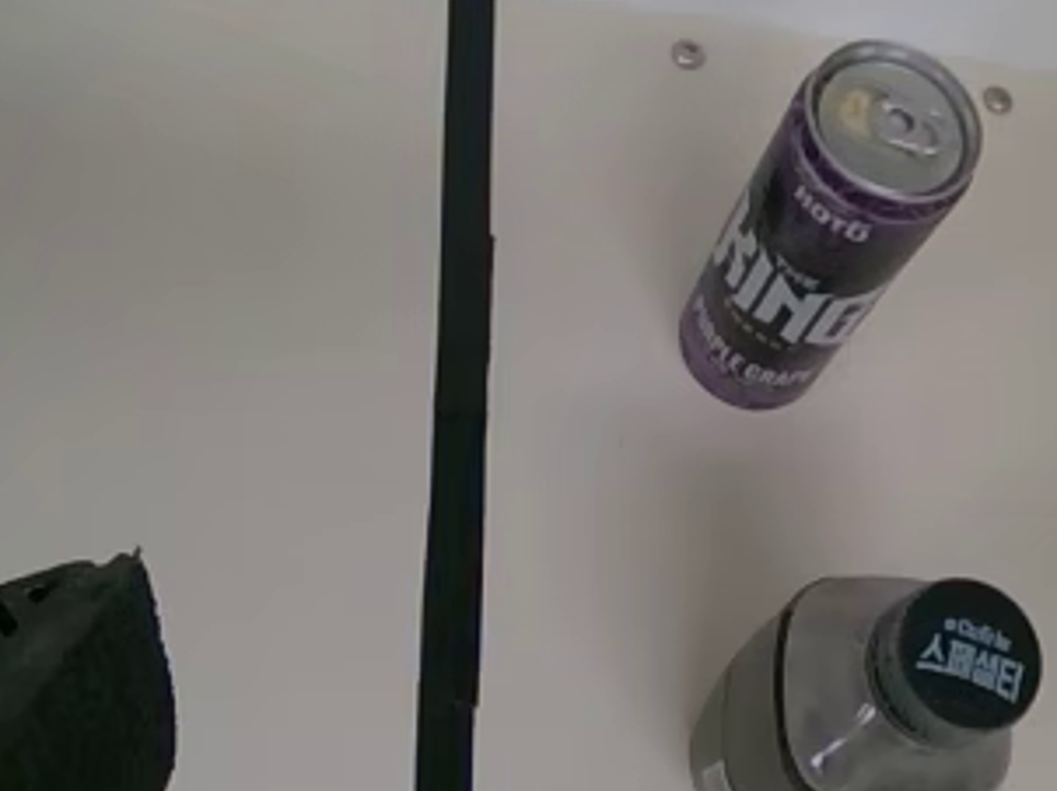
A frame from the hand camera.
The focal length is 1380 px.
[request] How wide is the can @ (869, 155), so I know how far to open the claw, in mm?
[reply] around 51 mm
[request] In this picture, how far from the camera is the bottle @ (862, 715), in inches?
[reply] around 13.6 in
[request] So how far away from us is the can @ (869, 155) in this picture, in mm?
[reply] around 392 mm
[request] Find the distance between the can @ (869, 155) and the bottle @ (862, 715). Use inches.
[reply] around 6.3 in
